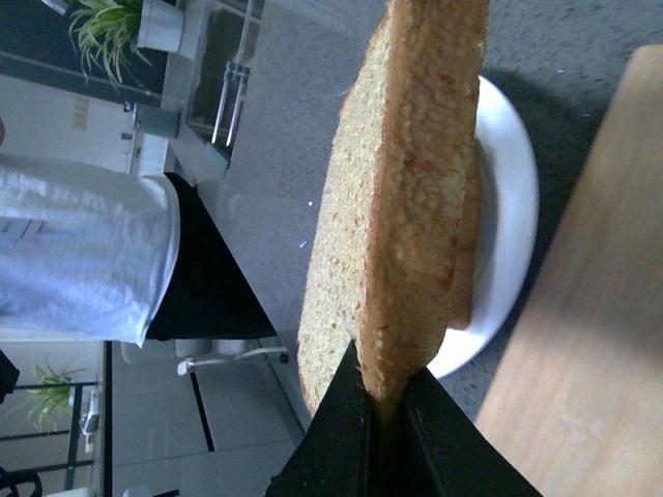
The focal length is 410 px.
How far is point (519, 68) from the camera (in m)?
0.231
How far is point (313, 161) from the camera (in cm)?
44.1
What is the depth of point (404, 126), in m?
0.072
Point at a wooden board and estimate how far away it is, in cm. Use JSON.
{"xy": [572, 411], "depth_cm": 17.8}
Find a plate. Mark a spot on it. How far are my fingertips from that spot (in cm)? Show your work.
Where the fingertips would meet: at (364, 346), depth ≈ 10.0 cm
Plate: at (510, 202), depth ≈ 19.3 cm
Forward = object depth - fingertip depth = 19.3 - 10.0 = 9.3 cm
Right of the fingertips ≈ 7.6 cm
Down from the fingertips ≈ -4.6 cm
Straight-line distance = √(forward² + right² + down²) = √(9.3² + 7.6² + (-4.6)²) = 12.9 cm
